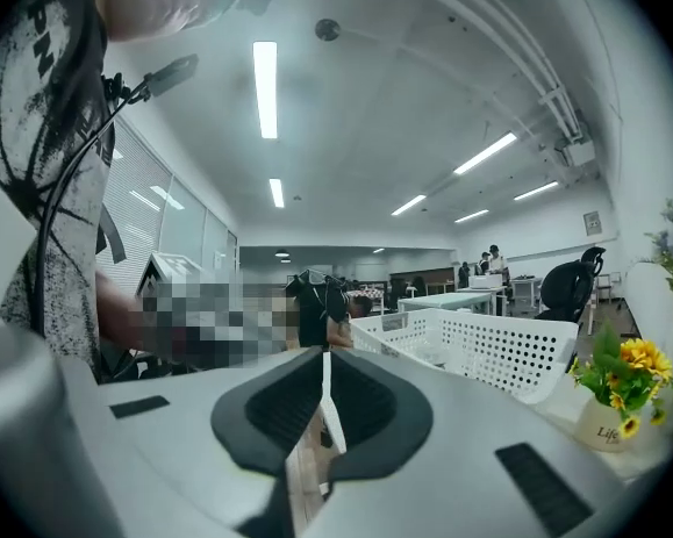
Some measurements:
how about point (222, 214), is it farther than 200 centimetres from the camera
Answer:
yes
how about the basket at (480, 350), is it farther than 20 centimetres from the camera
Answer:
yes
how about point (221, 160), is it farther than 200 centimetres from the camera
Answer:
yes
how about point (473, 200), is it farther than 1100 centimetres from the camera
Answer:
no
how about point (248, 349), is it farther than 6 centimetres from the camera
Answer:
yes
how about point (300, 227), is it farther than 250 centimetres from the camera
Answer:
yes
